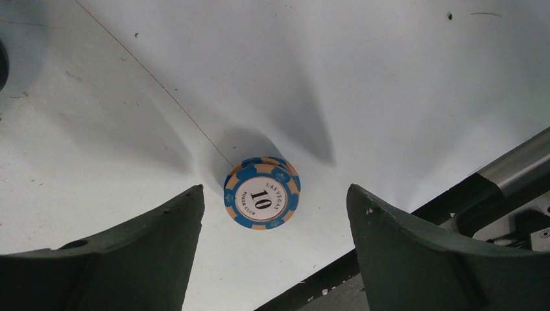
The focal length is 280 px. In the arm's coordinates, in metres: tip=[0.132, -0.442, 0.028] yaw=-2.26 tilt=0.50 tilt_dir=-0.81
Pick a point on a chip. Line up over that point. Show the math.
Chip: pixel (260, 191)
Where the gripper would land: (274, 191)
Offset right in the image ~ -0.007 m
Offset up in the image ~ 0.001 m
Image right, in the arm's axes = (cos(yaw), sin(yaw)) = (cos(-2.26), sin(-2.26)) = (-0.636, -0.772)
Image up, in the arm's axes = (-sin(yaw), cos(yaw)) = (0.772, -0.636)
Move = offset right * image right + offset up * image up = -0.007 * (-0.636, -0.772) + 0.001 * (0.772, -0.636) = (0.005, 0.005) m
Goal = tip + move = (0.132, -0.442) + (0.005, 0.005) = (0.137, -0.437) m
Length of the move = sqrt(0.005**2 + 0.005**2) = 0.007 m
Lined up already (within 0.02 m)? 0.007 < 0.02, so yes
